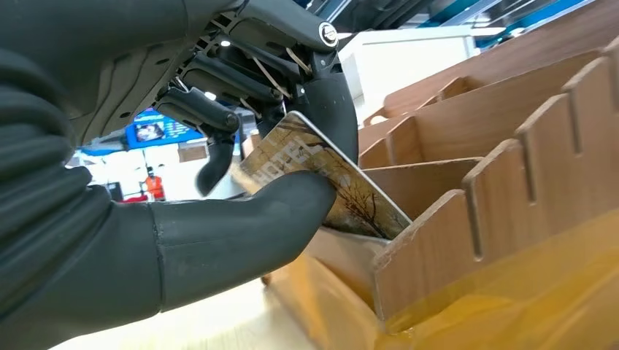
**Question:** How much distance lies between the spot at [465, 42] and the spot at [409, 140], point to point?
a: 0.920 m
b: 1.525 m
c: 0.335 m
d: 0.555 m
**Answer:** c

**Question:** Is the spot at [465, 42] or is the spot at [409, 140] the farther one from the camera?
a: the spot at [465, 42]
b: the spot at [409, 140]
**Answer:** a

